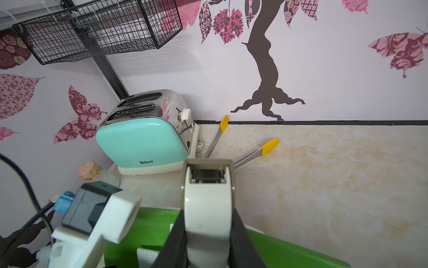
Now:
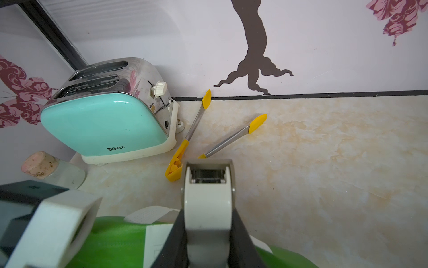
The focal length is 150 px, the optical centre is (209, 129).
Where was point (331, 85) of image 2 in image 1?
[344, 113]
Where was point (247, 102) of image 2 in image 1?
[261, 127]
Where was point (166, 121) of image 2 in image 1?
[188, 141]
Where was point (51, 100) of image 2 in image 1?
[104, 122]
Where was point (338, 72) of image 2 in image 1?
[350, 101]
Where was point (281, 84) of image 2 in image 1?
[294, 111]
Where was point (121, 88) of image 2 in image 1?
[156, 113]
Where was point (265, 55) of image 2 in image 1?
[277, 86]
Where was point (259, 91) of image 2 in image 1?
[273, 117]
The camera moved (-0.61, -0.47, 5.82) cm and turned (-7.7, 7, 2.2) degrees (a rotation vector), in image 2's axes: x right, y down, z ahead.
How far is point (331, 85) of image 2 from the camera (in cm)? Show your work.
Match in image 1: (344, 113)
Lens distortion: small
Without the rotation = (344, 113) rotated by (7.7, -7, -2.2) degrees = (316, 90)
Shift in x = 316 - 331 = -15 px
Pixels from centre = 316 - 209 = 107 px
Depth = (focal length * move right - pixels from centre * move ahead) / shift = (150 * (-0.61) - 107 * 5.82) / (-15) = (-91.5 - 622.74) / (-15) = -714.24 / (-15) = 47.6 cm
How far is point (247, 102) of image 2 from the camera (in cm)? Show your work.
Match in image 1: (261, 127)
Lens distortion: small
Without the rotation = (261, 127) rotated by (7.7, -7, -2.2) degrees = (241, 105)
Shift in x = 241 - 247 = -6 px, too small to triangulate
Depth by eye ~ 50.3 cm
